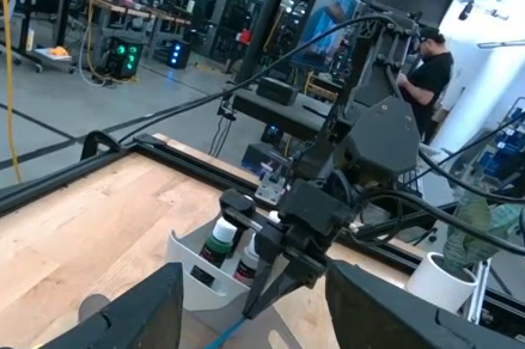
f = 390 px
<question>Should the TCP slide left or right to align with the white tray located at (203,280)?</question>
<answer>left</answer>
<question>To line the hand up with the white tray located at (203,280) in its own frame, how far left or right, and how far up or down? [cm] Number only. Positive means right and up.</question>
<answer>[-2.5, -17.6]</answer>
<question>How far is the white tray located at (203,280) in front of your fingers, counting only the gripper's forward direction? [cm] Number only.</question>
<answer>29.1</answer>
